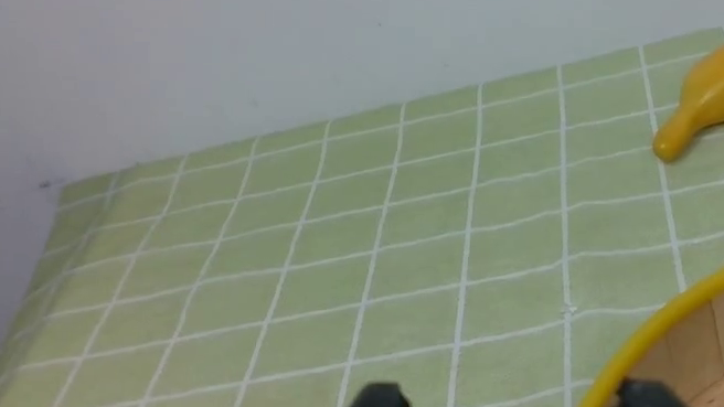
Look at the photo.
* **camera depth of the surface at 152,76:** 23.6 inches.
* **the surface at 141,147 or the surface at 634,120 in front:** The surface at 634,120.
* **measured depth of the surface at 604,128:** 19.3 inches.
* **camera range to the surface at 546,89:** 21.3 inches.
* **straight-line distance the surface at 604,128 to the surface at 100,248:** 11.0 inches.
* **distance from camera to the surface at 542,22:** 21.7 inches.
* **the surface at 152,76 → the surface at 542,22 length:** 9.0 inches.
